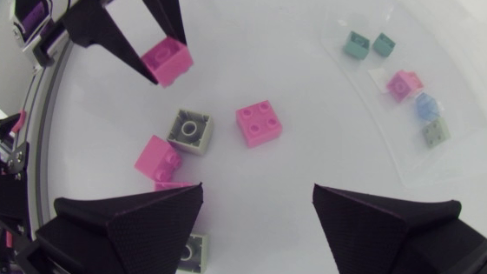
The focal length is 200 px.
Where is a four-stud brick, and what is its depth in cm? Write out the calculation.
Pixel: (259, 123)
Edges: (240, 131), (276, 115)
Apparent size = sqrt((276 - 240)^2 + (131 - 115)^2) = 39 px
True size: about 3.4 cm
Depth = focal length * true size / apparent size = 200 * 3.4 / 39 = 17.4 cm
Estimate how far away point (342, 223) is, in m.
0.073
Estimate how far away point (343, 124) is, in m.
0.197
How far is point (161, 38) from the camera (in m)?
0.231
